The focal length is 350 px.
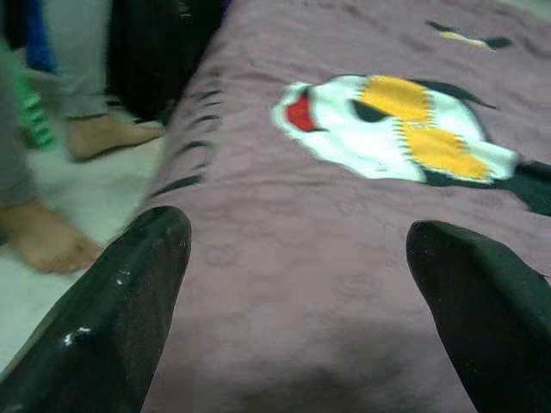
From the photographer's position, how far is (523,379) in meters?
0.058

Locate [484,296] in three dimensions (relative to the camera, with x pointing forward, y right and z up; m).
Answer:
(0.068, 0.040, -0.017)

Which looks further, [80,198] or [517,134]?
[80,198]

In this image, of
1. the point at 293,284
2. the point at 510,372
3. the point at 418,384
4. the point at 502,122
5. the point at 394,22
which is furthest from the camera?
the point at 394,22

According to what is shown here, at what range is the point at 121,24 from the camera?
87.2cm

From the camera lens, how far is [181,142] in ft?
0.910

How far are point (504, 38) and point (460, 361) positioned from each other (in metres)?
0.689

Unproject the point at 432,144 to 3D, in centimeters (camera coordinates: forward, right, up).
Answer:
(26.9, 11.9, 4.7)

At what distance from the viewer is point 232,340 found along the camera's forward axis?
0.127 metres

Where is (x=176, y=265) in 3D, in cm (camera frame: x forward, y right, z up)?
(9.2, -2.7, -1.5)

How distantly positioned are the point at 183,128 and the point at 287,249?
183 mm

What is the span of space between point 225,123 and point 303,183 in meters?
0.101

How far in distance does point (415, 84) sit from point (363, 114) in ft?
0.302

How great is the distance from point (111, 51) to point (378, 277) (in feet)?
3.311

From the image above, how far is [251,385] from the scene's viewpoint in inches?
4.77

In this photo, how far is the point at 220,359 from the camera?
0.405ft

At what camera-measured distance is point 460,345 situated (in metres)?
0.076

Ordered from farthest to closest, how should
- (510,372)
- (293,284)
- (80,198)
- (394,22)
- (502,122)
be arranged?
1. (80,198)
2. (394,22)
3. (502,122)
4. (293,284)
5. (510,372)

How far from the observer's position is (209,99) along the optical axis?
0.311 m

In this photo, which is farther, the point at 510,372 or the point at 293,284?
the point at 293,284

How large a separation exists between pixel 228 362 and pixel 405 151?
20.1cm

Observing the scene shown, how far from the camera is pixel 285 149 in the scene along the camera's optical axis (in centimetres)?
24.9

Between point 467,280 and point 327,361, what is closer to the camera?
point 467,280
